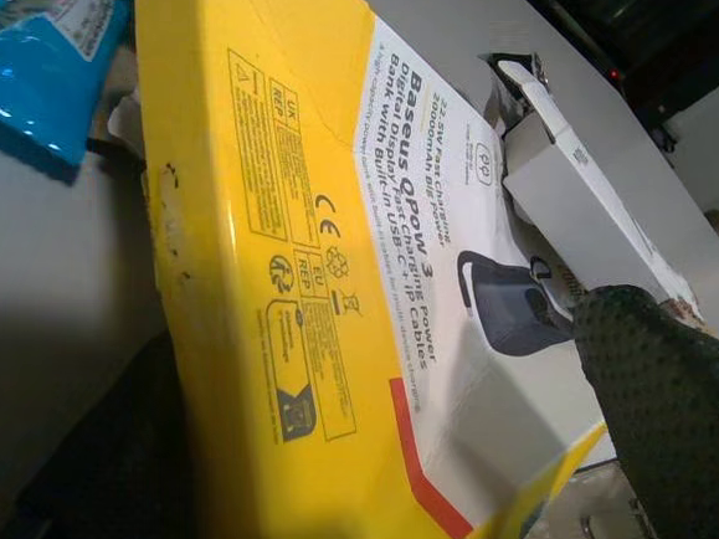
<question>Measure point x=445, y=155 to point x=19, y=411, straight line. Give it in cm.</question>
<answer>10.9 cm</answer>
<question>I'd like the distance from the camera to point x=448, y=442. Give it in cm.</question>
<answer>10.0 cm</answer>
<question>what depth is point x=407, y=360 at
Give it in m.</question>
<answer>0.093 m</answer>
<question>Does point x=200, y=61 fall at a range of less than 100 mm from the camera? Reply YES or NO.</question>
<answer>YES</answer>
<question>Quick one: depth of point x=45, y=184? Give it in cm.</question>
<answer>8.7 cm</answer>
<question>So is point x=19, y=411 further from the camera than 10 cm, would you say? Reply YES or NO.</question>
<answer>NO</answer>
